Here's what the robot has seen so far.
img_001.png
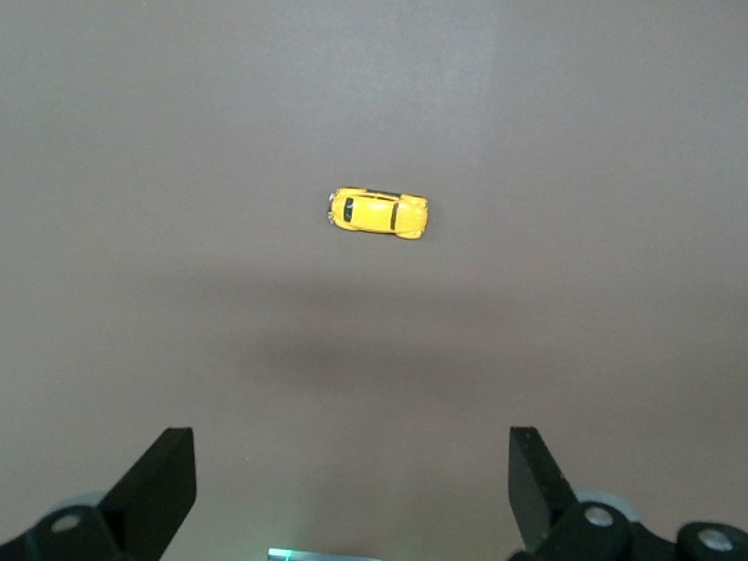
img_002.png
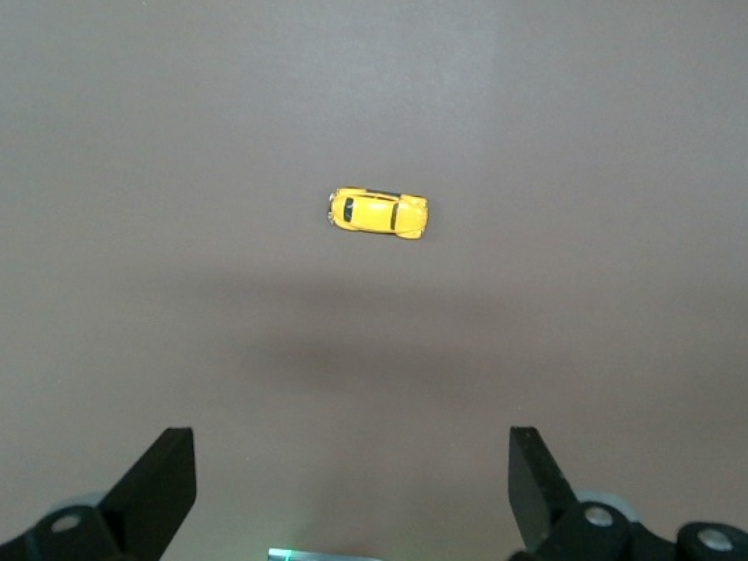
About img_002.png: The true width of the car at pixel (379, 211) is 45 millimeters.
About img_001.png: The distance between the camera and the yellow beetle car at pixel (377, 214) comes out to 574 millimeters.
